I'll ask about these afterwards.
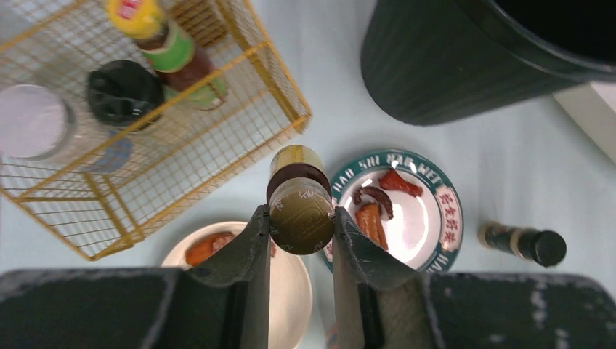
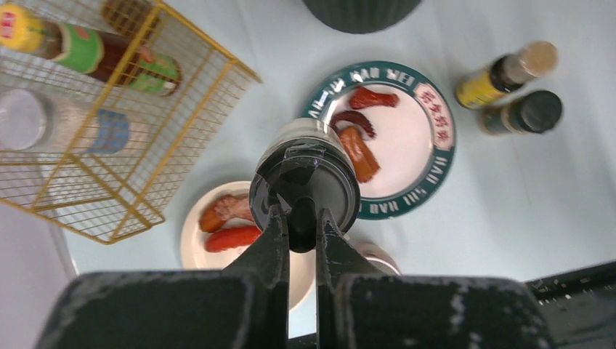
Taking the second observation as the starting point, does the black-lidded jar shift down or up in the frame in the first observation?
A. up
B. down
B. down
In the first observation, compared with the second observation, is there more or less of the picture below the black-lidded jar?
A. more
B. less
B. less
